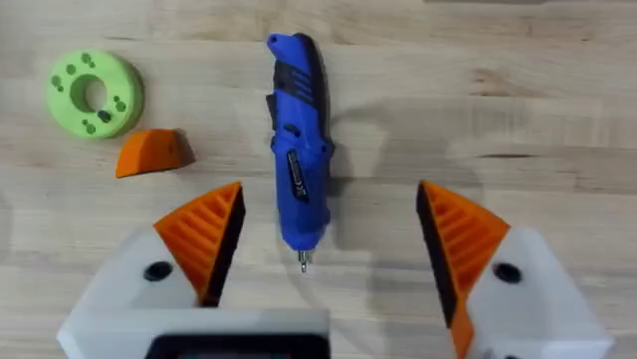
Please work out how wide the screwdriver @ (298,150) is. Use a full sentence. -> In reality, the screwdriver @ (298,150) is 2.2 in wide.
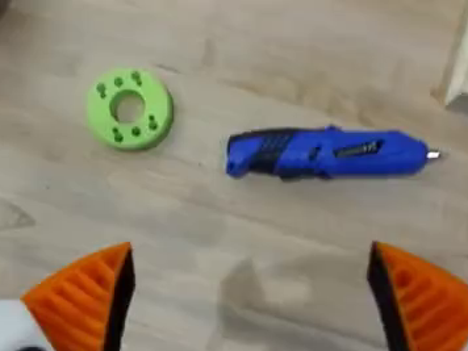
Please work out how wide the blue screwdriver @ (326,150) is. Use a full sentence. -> In reality, the blue screwdriver @ (326,150) is 2.0 in wide.
